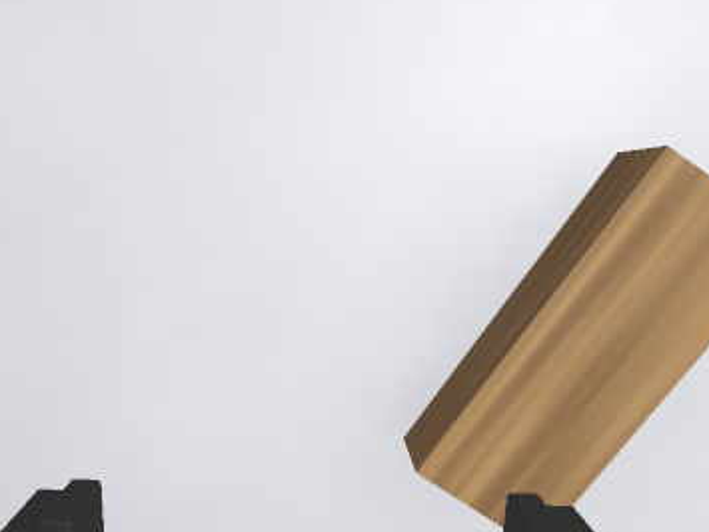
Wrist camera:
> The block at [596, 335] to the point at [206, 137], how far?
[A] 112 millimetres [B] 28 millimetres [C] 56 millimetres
[A] 112 millimetres
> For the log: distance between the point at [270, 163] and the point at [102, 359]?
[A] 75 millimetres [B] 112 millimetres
[A] 75 millimetres
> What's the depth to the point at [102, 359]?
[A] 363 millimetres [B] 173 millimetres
[B] 173 millimetres
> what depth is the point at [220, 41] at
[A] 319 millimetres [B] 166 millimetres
[B] 166 millimetres
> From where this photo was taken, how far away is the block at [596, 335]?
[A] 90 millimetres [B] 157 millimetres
[B] 157 millimetres
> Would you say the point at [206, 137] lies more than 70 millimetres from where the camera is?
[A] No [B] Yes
[B] Yes
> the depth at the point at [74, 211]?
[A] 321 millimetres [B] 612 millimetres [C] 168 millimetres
[C] 168 millimetres
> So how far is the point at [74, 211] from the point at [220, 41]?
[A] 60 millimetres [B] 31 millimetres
[A] 60 millimetres
